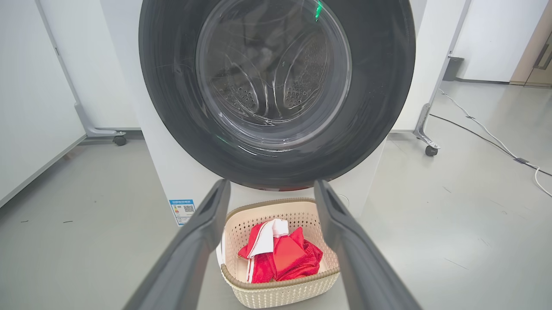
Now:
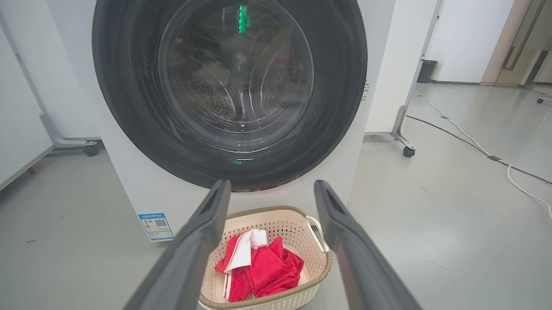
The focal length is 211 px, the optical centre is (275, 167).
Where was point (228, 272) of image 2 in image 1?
[251, 257]
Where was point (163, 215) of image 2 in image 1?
[191, 201]
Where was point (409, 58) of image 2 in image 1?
[435, 55]
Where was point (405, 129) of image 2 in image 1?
[428, 128]
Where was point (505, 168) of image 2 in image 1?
[532, 172]
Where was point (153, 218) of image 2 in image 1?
[182, 204]
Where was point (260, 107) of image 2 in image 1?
[287, 101]
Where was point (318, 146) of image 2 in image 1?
[343, 141]
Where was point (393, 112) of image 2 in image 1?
[418, 110]
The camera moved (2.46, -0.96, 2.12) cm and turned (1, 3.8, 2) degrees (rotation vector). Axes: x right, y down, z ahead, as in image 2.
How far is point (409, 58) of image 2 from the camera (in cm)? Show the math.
Match in image 1: (435, 55)
Lens distortion: too large to triangulate
Depth ~ 97.8 cm
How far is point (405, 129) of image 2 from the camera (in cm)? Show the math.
Match in image 1: (428, 128)
Lens distortion: small
With the camera's turn undone = (428, 128) rotated by (-1, -3.8, -2) degrees = (406, 129)
Parallax in x = 406 - 405 = 1 px, too small to triangulate
Depth ~ 144.0 cm
